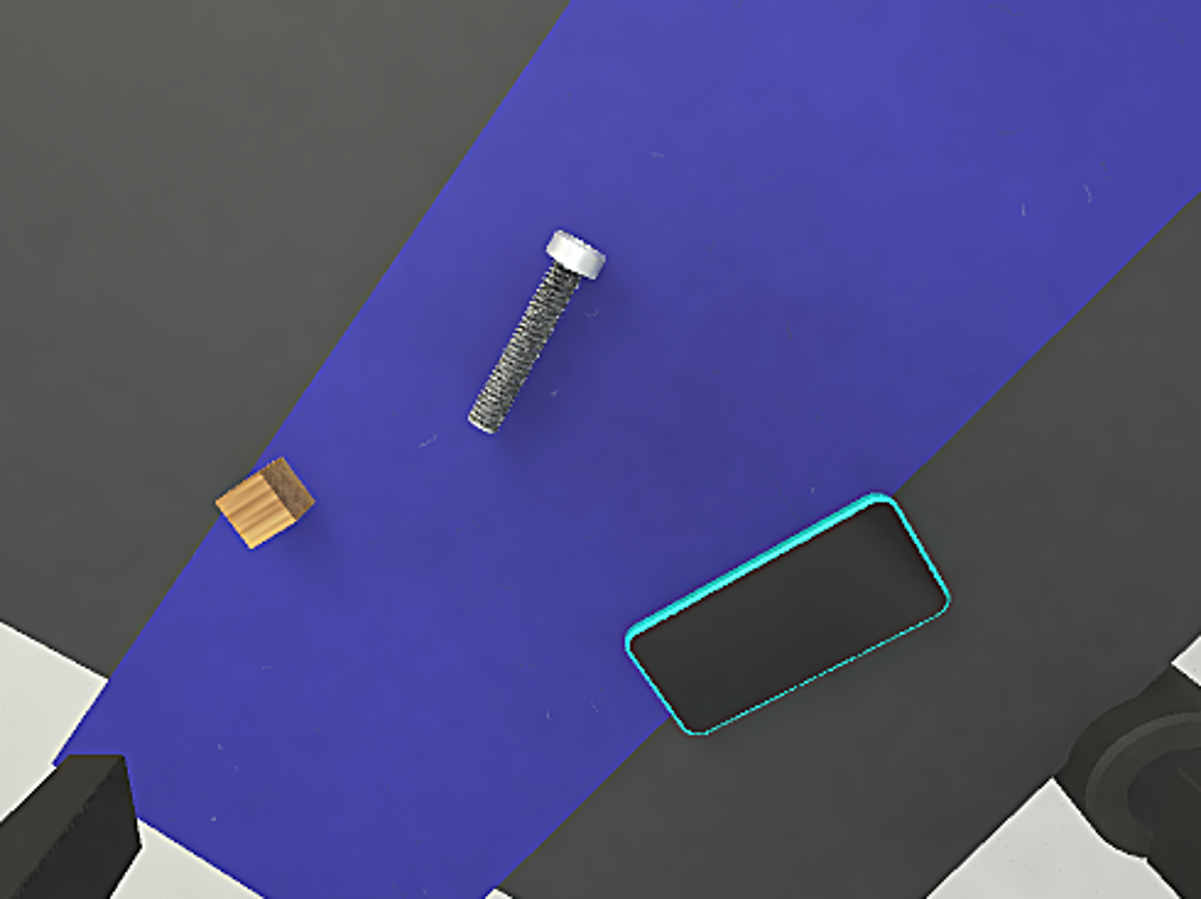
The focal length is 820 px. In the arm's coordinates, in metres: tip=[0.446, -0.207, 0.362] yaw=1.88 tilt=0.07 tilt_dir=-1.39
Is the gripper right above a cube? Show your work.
Cube: pixel (265, 503)
Spot straight below the gripper: (609, 337)
Error right in the picture: about -0.159 m
Error up in the picture: about -0.077 m
Picture right, in the arm's axes = (cos(yaw), sin(yaw)) = (cos(1.88), sin(1.88)) = (-0.304, 0.953)
Picture up, in the arm's axes = (-sin(yaw), cos(yaw)) = (-0.953, -0.304)
Move = error right * picture right + error up * picture up = -0.159 * (-0.304, 0.953) + (-0.077) * (-0.953, -0.304) = (0.122, -0.128) m
Goal = tip + move = (0.446, -0.207) + (0.122, -0.128) = (0.568, -0.335) m
Distance to move = sqrt(0.122^2 + (-0.128)^2) = 0.177 m
Lined up (within 0.02 m)? 0.177 >= 0.02, so no
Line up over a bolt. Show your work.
Bolt: pixel (535, 327)
Spot straight below the gripper: (609, 337)
Error right in the picture: about -0.033 m
Error up in the picture: about 0.006 m
Picture right, in the arm's axes = (cos(yaw), sin(yaw)) = (cos(1.88), sin(1.88)) = (-0.304, 0.953)
Picture up, in the arm's axes = (-sin(yaw), cos(yaw)) = (-0.953, -0.304)
Move = error right * picture right + error up * picture up = -0.033 * (-0.304, 0.953) + 0.006 * (-0.953, -0.304) = (0.004, -0.033) m
Goal = tip + move = (0.446, -0.207) + (0.004, -0.033) = (0.450, -0.240) m
Distance to move = sqrt(0.004^2 + (-0.033)^2) = 0.033 m
Lined up already (within 0.02 m)? 0.033 >= 0.02, so no
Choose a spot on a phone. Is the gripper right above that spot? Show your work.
Phone: pixel (788, 616)
Spot straight below the gripper: (609, 337)
Error right in the picture: about 0.094 m
Error up in the picture: about -0.135 m
Picture right, in the arm's axes = (cos(yaw), sin(yaw)) = (cos(1.88), sin(1.88)) = (-0.304, 0.953)
Picture up, in the arm's axes = (-sin(yaw), cos(yaw)) = (-0.953, -0.304)
Move = error right * picture right + error up * picture up = 0.094 * (-0.304, 0.953) + (-0.135) * (-0.953, -0.304) = (0.100, 0.131) m
Goal = tip + move = (0.446, -0.207) + (0.100, 0.131) = (0.546, -0.076) m
Distance to move = sqrt(0.100^2 + 0.131^2) = 0.165 m
Lined up (within 0.02 m)? 0.165 >= 0.02, so no
